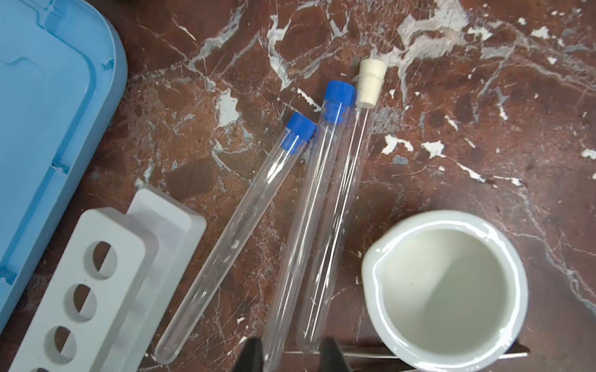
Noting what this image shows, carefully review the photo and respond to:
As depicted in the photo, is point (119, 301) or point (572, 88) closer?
point (119, 301)

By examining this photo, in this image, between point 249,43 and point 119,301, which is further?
point 249,43

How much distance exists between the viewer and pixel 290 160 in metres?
0.177

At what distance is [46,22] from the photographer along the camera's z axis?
0.188 m

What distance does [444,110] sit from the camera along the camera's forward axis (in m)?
0.176

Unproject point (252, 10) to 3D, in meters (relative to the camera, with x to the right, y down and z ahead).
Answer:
(-0.028, -0.101, 0.185)

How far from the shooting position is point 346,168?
7.00 inches

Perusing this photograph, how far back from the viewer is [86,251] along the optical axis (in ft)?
0.470

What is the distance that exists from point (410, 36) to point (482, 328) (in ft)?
0.487

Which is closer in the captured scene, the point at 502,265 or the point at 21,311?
the point at 502,265

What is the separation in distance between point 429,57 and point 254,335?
186 mm

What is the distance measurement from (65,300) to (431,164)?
200 mm

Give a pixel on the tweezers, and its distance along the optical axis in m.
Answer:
(370, 352), 0.179 m

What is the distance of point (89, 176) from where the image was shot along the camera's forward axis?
195 millimetres

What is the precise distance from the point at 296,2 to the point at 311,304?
0.169m

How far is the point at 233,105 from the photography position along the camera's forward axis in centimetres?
18.7

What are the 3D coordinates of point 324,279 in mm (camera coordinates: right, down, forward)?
(16, 52, 183)

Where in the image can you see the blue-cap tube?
(306, 231)

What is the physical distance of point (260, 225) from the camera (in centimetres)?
18.6

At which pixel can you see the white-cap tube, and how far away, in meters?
(338, 212), 0.180 meters

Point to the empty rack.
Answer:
(102, 296)
